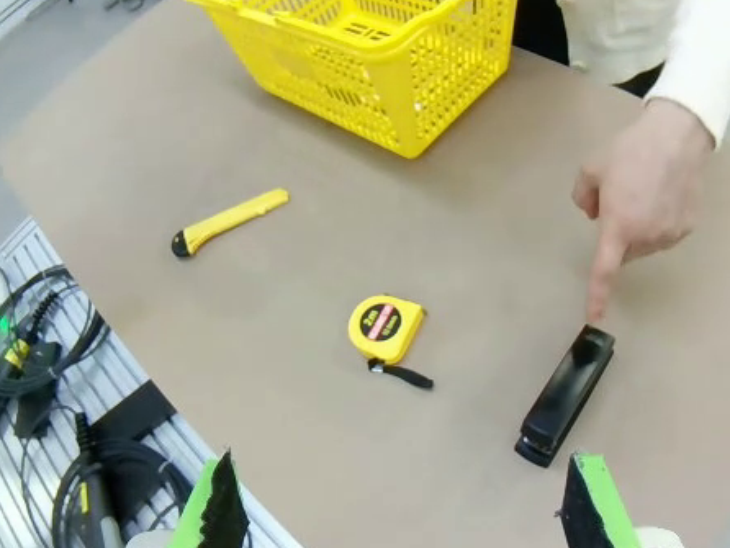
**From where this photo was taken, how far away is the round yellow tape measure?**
21 inches

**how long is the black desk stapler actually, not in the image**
5 inches

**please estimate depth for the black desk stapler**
17 inches

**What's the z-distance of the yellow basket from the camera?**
31 inches

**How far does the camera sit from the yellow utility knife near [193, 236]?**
25 inches

